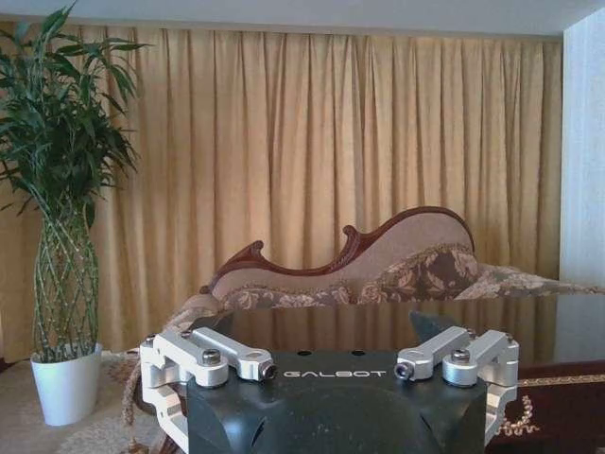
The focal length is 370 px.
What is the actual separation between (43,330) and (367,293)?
1715mm

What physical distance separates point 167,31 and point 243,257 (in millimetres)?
1709

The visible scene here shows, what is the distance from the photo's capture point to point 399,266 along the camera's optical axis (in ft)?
6.884

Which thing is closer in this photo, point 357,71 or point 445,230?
point 445,230

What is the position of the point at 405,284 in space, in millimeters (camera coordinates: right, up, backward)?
(555, -288, -2045)

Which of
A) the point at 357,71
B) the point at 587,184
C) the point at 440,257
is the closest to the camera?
the point at 440,257

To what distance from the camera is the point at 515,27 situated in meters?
2.532

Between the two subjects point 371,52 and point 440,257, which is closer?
point 440,257

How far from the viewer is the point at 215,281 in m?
2.167

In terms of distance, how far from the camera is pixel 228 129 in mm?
2690

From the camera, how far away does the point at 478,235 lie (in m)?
2.990

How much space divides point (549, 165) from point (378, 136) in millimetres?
1451

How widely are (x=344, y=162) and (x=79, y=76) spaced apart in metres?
1.728

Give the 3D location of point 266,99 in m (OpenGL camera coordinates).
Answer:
(-0.275, 0.956, -2.699)

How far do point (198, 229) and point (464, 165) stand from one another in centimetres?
211.5

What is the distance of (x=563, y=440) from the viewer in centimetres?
70.3

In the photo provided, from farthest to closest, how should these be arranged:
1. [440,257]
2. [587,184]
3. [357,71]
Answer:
[357,71]
[587,184]
[440,257]

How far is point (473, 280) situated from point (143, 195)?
7.275ft

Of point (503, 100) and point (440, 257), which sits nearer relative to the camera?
point (440, 257)

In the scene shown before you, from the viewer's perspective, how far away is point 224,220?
8.962 ft

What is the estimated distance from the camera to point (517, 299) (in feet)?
3.620

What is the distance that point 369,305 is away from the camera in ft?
3.516

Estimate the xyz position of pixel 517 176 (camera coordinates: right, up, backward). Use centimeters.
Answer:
(173.6, 44.9, -301.1)
